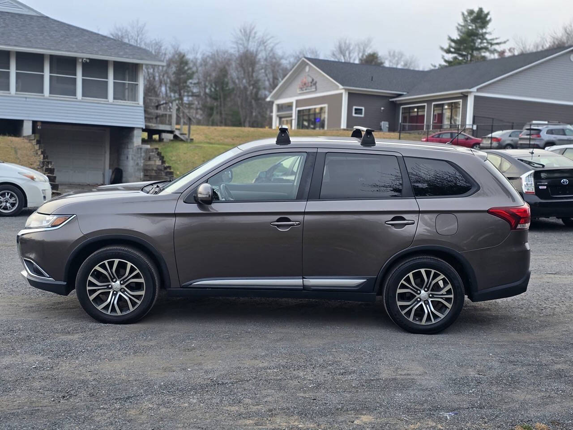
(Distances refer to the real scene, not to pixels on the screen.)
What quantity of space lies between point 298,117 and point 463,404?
47.3m

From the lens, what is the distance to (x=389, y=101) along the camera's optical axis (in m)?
46.1

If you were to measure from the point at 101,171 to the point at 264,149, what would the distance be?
2272cm

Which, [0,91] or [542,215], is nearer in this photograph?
[542,215]

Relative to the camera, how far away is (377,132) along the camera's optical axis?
43.1 metres

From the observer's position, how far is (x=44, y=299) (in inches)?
257

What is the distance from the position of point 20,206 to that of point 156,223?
9.36 metres

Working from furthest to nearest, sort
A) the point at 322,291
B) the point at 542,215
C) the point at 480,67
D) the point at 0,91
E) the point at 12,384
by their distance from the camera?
1. the point at 480,67
2. the point at 0,91
3. the point at 542,215
4. the point at 322,291
5. the point at 12,384

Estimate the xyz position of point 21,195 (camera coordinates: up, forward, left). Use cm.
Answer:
(44, 1352, 601)

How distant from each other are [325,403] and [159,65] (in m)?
23.9

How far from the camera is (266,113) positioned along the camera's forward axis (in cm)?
6956

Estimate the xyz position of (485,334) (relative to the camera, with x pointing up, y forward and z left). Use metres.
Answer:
(-1.16, 5.78, -1.93)

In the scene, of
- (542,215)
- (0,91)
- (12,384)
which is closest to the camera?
(12,384)

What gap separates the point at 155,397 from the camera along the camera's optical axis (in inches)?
162

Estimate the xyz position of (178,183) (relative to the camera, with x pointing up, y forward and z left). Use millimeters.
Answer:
(307, 5879, 1062)

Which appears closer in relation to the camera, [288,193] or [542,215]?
[288,193]

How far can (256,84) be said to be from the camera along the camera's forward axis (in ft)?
231

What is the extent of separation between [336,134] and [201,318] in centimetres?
3251

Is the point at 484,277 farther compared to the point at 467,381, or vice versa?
the point at 484,277

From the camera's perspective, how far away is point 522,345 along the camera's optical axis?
547cm

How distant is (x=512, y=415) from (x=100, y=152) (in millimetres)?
25513

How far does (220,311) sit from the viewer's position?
631cm

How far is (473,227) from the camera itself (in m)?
5.60
